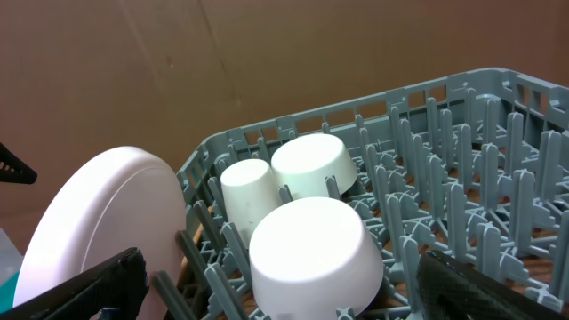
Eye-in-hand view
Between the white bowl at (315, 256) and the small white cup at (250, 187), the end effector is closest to the white bowl.
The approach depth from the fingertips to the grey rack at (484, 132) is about 318 millimetres.
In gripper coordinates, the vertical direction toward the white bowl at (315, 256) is down.
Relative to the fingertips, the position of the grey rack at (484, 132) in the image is higher.
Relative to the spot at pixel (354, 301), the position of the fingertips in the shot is higher.
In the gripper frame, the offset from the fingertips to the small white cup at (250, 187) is 34 millimetres to the left, 82 millimetres down and 192 millimetres forward.
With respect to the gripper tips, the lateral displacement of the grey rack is 287 millimetres to the right.
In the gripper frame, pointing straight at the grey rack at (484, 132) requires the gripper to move down.
